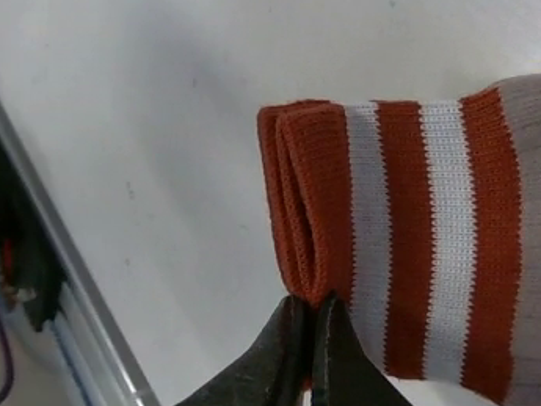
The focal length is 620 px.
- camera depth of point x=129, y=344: 34.6 centimeters
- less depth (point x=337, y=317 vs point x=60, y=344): point x=337, y=317
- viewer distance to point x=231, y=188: 24.3 centimeters
